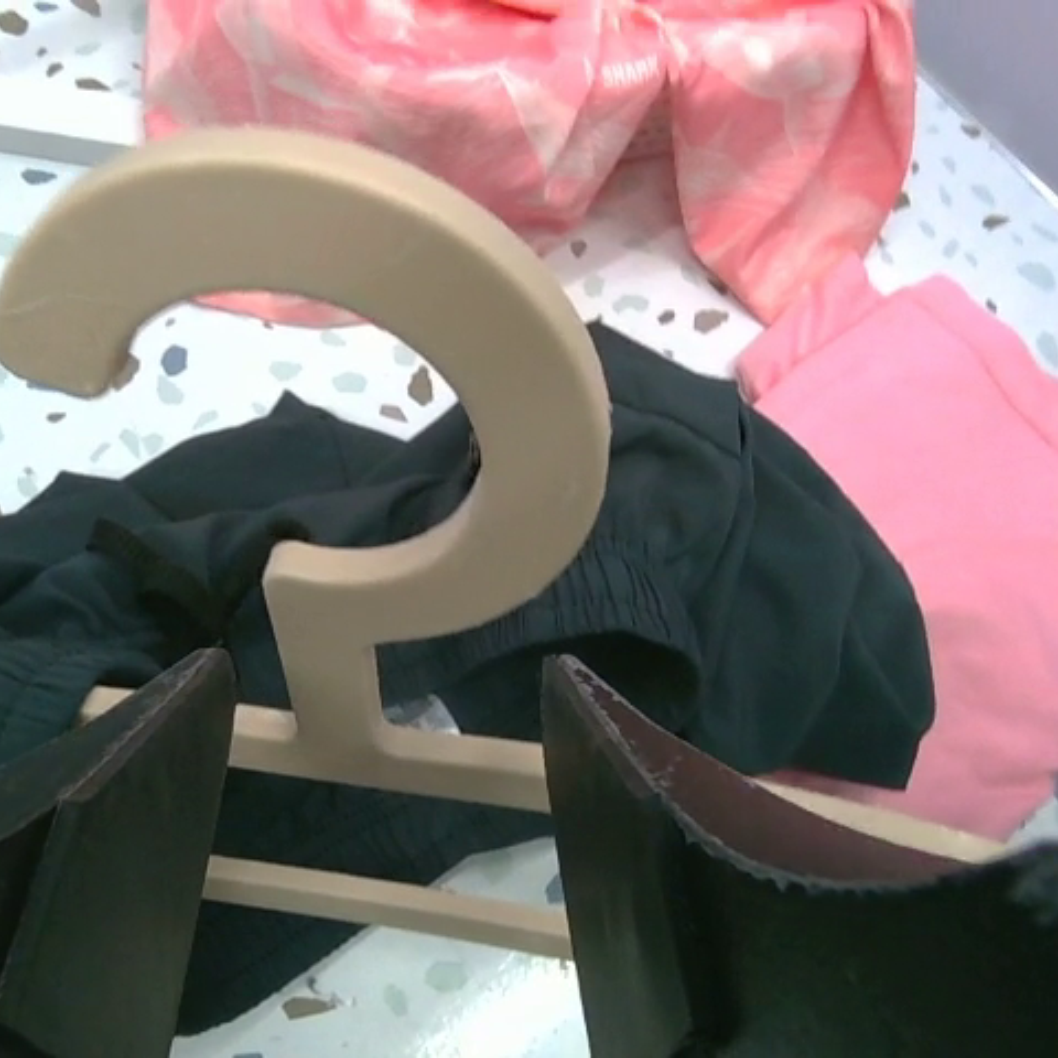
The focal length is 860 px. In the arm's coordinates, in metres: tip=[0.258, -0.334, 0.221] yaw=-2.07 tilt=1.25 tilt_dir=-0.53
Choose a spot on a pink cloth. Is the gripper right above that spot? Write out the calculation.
Pink cloth: at (984, 463)
Spot straight below the gripper: (385, 677)
Error right in the image ≈ 0.291 m
Error up in the image ≈ 0.156 m
Image right, in the arm's axes = (cos(yaw), sin(yaw)) = (cos(-2.07), sin(-2.07)) = (-0.479, -0.878)
Image up, in the arm's axes = (-sin(yaw), cos(yaw)) = (0.878, -0.479)
Move = error right × image right + error up × image up = 0.291 × (-0.479, -0.878) + 0.156 × (0.878, -0.479) = (-0.002, -0.330) m
New position = tip + move = (0.258, -0.334) + (-0.002, -0.330) = (0.256, -0.664) m
Length of the move = √((-0.002)² + (-0.330)²) = 0.330 m
Lined up (within 0.02 m)? 0.330 ≥ 0.02, so no
